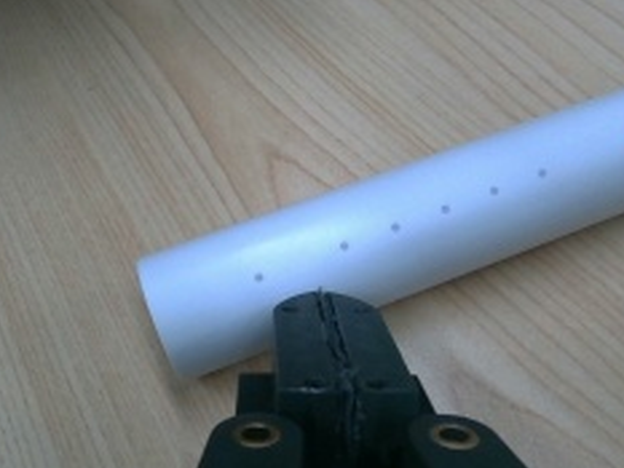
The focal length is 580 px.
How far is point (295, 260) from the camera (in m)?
0.09
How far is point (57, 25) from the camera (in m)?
0.18
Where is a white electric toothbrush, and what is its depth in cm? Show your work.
Location: (429, 220)
Edge pixels: (482, 140), (521, 248)
Apparent size = √((521 - 482)² + (248 - 140)²) = 115 px
Actual size ≈ 2.3 cm
Distance = focal length × actual size / apparent size = 580 × 2.3 / 115 = 11.6 cm
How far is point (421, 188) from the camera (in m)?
0.11
